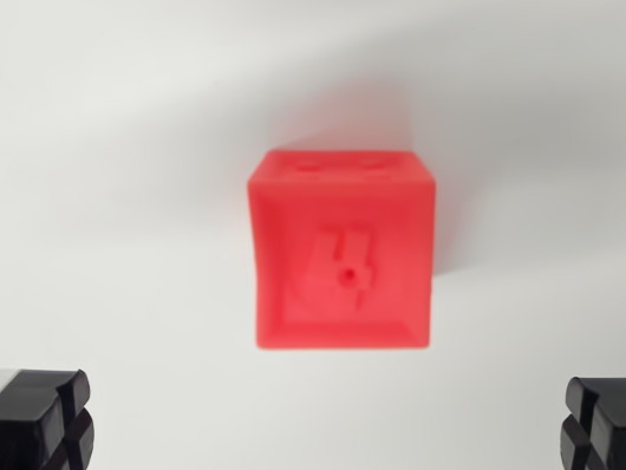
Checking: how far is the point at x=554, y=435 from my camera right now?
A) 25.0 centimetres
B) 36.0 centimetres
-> A
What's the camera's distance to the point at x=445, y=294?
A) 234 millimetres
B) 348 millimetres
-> A
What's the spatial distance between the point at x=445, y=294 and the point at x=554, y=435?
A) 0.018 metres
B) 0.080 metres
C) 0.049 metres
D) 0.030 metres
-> B
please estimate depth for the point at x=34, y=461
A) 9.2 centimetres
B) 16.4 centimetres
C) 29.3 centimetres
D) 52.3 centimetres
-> A
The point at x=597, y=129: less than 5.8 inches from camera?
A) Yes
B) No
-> B
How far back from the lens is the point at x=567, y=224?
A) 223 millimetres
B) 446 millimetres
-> A
